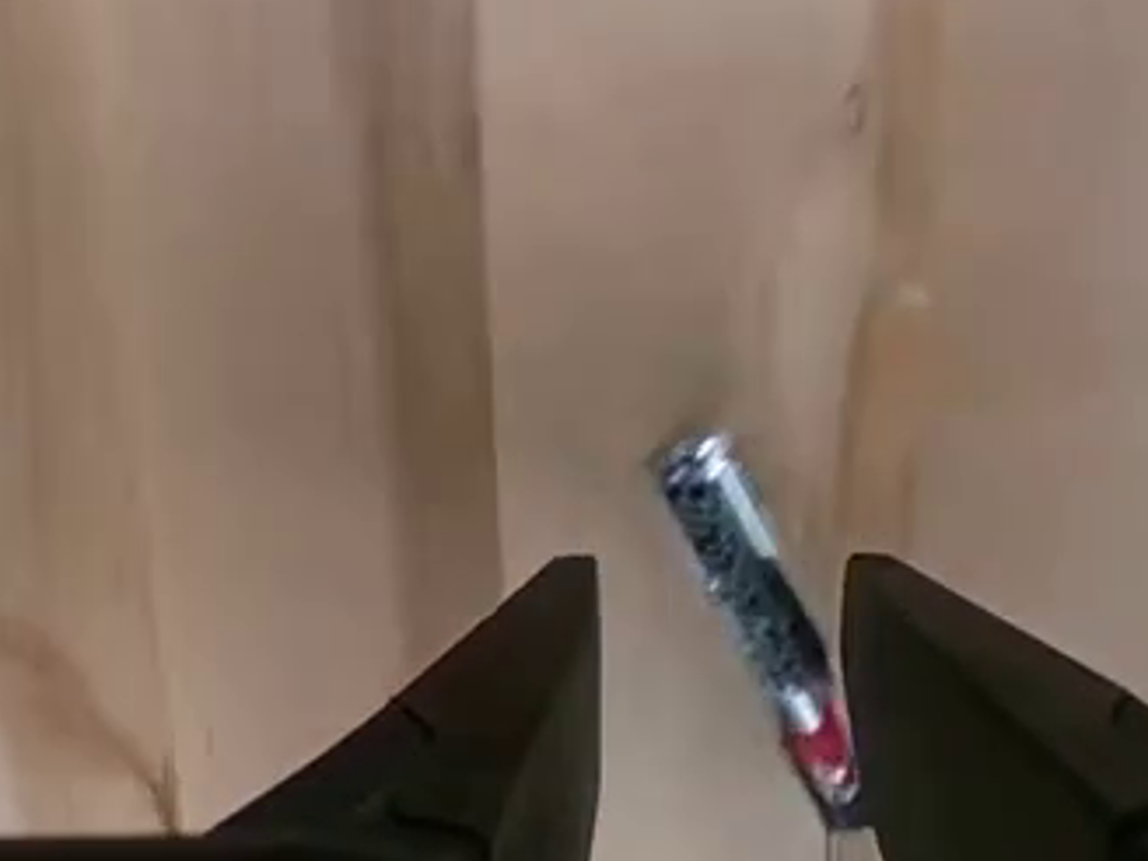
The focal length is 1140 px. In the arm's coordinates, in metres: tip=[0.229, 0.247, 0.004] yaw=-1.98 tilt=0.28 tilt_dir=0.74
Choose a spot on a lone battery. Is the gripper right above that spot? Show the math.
Lone battery: pixel (750, 617)
Where the gripper would land: (754, 575)
Error right in the picture ≈ 0.000 m
Error up in the picture ≈ -0.004 m
Picture right, in the arm's axes = (cos(yaw), sin(yaw)) = (cos(-1.98), sin(-1.98)) = (-0.398, -0.917)
Picture up, in the arm's axes = (-sin(yaw), cos(yaw)) = (0.917, -0.398)
Move = error right × picture right + error up × picture up = 0.000 × (-0.398, -0.917) + (-0.004) × (0.917, -0.398) = (-0.004, 0.002) m
New position = tip + move = (0.229, 0.247) + (-0.004, 0.002) = (0.225, 0.249) m
Length of the move = √((-0.004)² + 0.002²) = 0.004 m
Lined up (within 0.02 m)? 0.004 < 0.02, so yes
